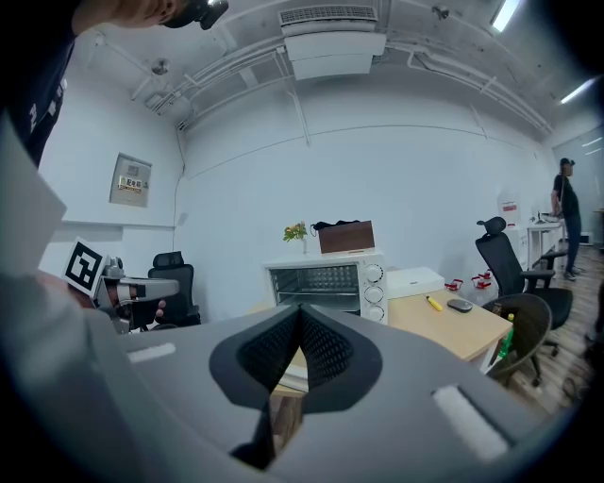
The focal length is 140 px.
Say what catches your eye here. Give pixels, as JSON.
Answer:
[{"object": "framed wall placard", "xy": [131, 179]}]

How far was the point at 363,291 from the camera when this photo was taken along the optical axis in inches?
15.12

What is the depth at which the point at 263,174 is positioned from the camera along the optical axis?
4.501 feet

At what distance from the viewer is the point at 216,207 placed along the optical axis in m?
1.469

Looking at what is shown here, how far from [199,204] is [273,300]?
65.51 inches

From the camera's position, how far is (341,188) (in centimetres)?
124.3

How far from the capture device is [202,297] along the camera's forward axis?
151.3cm

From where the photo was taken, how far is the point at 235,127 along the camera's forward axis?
1442mm

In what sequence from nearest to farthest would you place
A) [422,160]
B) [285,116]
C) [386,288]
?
[386,288], [422,160], [285,116]

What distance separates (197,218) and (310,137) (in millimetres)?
1602

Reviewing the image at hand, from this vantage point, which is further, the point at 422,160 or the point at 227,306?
the point at 227,306

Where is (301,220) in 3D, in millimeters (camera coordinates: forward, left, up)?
(1301, 14, 153)

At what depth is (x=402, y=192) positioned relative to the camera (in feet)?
3.741

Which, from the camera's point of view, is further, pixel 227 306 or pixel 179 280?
pixel 227 306

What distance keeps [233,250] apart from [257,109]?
1745 mm

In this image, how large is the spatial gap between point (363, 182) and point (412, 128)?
0.948 m

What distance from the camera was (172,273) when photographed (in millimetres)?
1130

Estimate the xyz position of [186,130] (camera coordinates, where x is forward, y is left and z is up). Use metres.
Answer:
(1.583, 1.872, 1.708)
